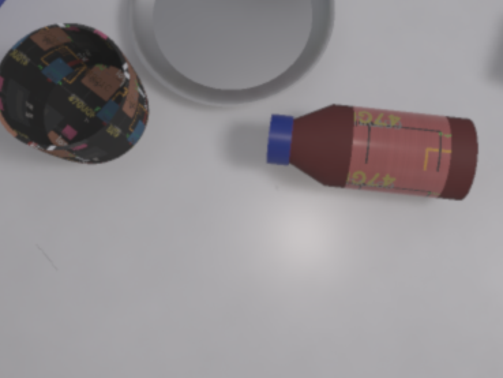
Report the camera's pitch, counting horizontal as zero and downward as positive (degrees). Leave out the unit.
81
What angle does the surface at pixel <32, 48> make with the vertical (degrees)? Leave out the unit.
0
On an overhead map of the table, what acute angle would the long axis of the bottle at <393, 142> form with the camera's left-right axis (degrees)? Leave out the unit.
7
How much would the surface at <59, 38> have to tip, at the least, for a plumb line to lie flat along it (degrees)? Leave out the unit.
1
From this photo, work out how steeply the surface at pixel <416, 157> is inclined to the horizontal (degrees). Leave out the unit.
18
